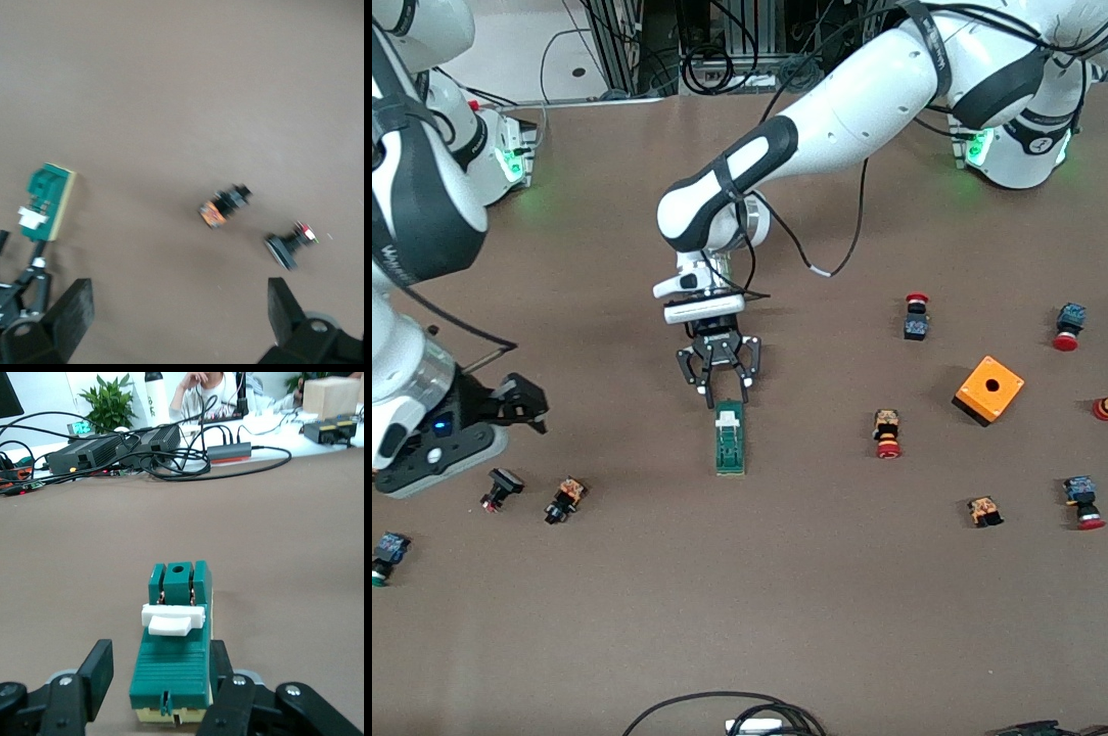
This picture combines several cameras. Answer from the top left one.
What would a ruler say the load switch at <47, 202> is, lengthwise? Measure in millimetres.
About 123 millimetres.

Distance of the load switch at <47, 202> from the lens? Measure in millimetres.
About 454 millimetres.

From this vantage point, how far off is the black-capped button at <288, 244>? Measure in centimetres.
About 42.8 centimetres.

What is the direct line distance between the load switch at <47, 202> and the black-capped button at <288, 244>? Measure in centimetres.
About 36.3 centimetres.

